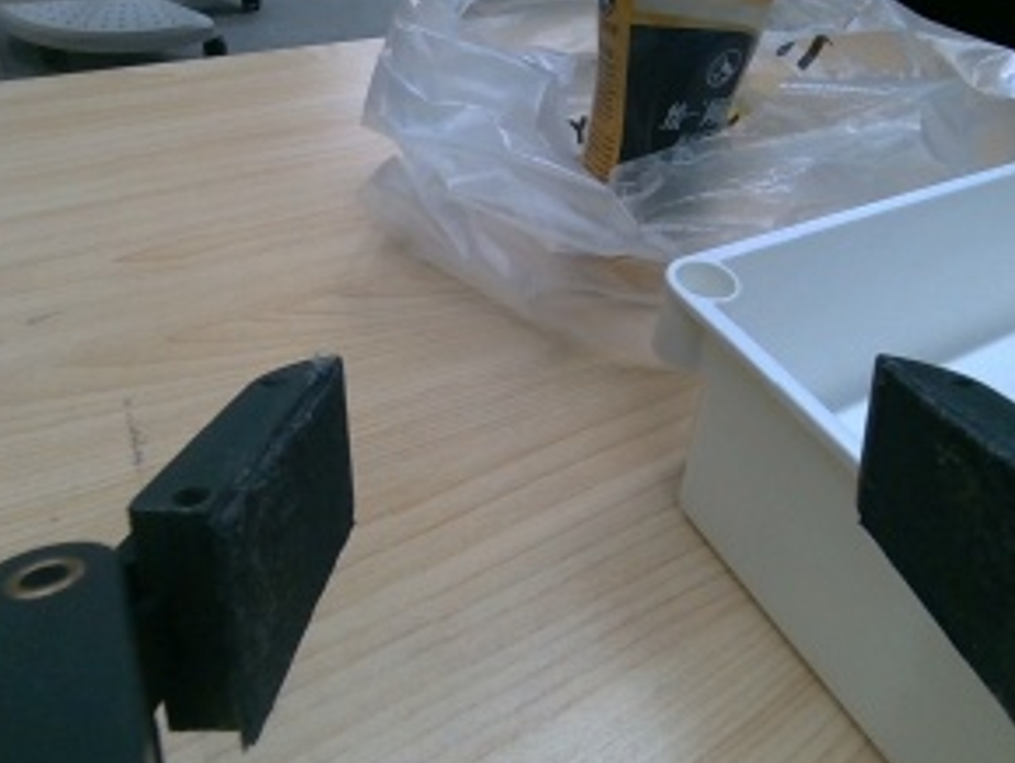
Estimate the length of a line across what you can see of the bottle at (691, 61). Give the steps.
True size ≈ 4.9 cm
Edge pixels: (600, 54), (746, 66)
Apparent size = √((746 − 600)² + (66 − 54)²) = 146 px
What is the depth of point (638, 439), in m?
0.258
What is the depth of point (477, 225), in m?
0.254
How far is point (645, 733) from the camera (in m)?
0.187
